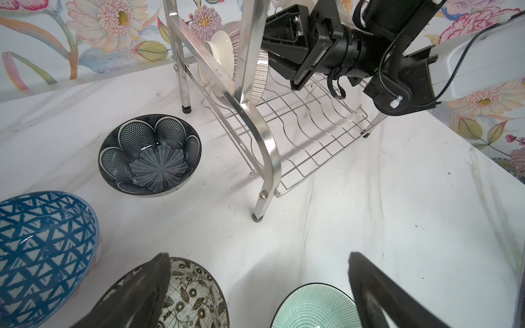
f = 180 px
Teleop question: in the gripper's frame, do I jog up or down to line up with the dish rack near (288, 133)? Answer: down
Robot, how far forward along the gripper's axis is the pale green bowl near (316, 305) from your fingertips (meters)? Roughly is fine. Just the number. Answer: 0.06
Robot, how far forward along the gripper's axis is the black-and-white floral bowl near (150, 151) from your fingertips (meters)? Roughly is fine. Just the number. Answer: 0.19
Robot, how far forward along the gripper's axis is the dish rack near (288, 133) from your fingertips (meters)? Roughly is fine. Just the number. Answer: 0.29
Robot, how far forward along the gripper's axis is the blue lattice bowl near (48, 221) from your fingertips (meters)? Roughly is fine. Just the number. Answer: 0.09
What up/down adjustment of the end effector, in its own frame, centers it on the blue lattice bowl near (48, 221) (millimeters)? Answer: down: 60
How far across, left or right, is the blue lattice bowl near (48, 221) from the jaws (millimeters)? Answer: left: 231
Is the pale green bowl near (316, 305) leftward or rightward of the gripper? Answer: right
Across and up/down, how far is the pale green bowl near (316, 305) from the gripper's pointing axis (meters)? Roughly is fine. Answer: right: 0.07, down: 0.15
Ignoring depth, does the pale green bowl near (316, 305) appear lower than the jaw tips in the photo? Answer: yes
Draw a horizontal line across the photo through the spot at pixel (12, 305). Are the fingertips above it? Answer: yes
